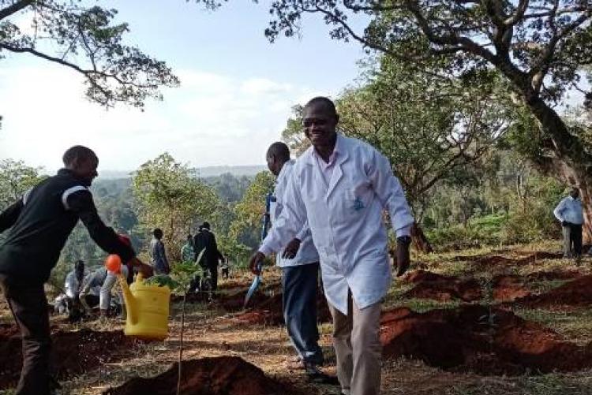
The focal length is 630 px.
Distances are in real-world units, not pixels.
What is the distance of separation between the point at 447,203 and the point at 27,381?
49.2 metres

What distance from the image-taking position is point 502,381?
3811mm

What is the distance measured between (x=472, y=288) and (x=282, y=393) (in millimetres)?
6424

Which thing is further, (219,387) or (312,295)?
(312,295)

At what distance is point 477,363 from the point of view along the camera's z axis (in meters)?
4.36

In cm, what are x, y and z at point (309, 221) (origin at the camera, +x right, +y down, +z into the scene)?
(8, 13, 343)

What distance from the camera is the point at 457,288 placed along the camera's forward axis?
9320mm

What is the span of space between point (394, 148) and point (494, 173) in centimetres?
1693

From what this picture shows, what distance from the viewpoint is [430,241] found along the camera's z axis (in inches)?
984

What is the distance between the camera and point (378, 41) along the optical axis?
1302cm

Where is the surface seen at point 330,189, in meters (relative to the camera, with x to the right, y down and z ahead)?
(0.18, -0.04, 3.25)

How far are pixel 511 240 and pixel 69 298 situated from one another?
17177 millimetres

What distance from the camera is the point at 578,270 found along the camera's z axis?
11.1 m

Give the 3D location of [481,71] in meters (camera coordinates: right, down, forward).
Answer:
(3.85, -2.62, 13.09)

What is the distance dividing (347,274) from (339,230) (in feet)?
0.75

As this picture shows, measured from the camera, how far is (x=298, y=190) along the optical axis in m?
3.56

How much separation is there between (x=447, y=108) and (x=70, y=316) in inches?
524

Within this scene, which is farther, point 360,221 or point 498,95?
point 498,95

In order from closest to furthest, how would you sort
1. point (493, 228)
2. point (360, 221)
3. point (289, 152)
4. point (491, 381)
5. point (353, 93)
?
point (360, 221) < point (491, 381) < point (289, 152) < point (353, 93) < point (493, 228)

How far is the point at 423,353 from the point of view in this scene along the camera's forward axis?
4.82 m

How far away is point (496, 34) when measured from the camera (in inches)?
452

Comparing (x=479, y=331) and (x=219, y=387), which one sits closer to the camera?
(x=219, y=387)

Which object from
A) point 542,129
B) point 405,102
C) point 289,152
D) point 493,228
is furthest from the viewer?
point 493,228
